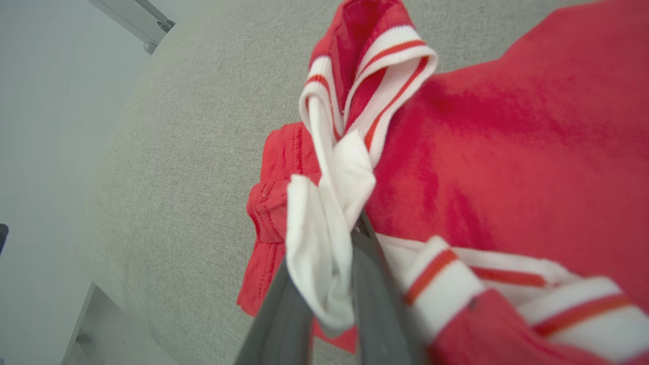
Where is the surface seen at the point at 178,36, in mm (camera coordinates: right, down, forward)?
(-243, -242, 407)

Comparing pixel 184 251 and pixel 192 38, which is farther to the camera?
pixel 192 38

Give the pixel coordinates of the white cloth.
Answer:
[324, 243]

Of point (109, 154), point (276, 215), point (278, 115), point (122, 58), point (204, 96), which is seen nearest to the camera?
point (276, 215)

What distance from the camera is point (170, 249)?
0.228 m

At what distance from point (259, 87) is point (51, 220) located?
829 mm

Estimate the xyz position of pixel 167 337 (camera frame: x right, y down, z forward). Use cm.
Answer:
(-13.6, 13.5, 21.0)

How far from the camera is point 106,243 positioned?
0.948ft

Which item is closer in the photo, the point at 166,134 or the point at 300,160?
the point at 300,160

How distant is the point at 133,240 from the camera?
26.2cm

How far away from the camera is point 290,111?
0.684 feet

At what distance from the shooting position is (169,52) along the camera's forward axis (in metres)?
0.394

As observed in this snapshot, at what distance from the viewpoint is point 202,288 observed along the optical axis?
7.80 inches

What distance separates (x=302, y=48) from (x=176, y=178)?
0.179 m

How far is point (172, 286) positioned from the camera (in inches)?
8.53

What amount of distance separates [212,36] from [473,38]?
12.74 inches

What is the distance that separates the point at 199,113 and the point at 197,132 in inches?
1.08

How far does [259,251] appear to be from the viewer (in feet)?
0.536
